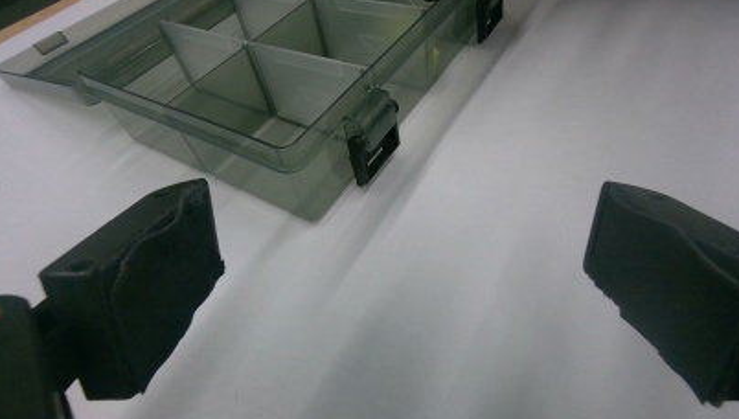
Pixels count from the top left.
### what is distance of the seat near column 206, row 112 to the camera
I can't find the seat in this picture.

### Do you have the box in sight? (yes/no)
Yes.

